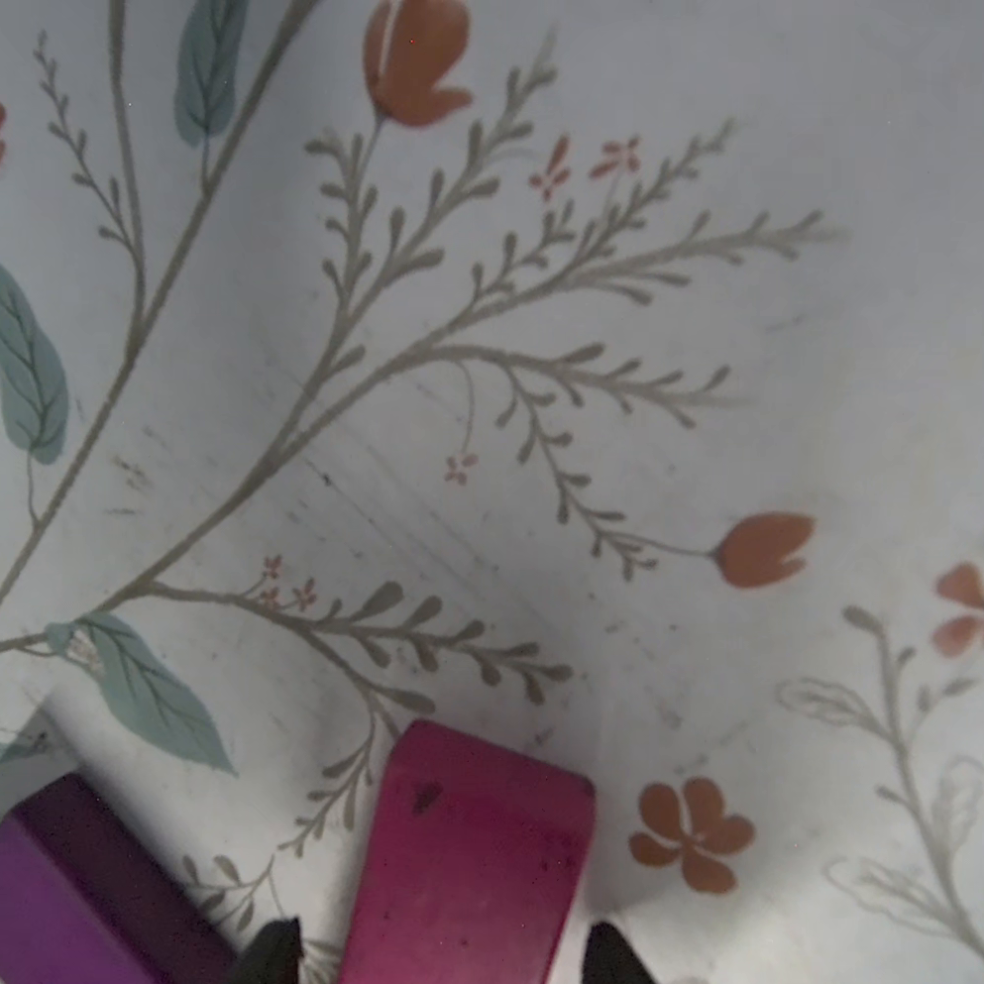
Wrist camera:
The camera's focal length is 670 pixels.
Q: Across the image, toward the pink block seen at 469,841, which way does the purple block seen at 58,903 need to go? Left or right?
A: right
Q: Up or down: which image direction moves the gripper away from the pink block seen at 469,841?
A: down
